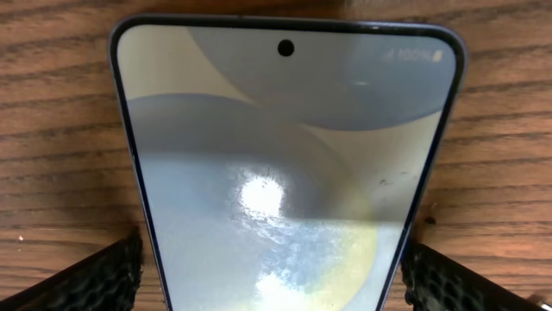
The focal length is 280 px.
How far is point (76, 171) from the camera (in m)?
0.080
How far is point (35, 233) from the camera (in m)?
0.092
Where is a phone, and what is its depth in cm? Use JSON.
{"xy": [286, 111], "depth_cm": 6.4}
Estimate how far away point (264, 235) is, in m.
0.082
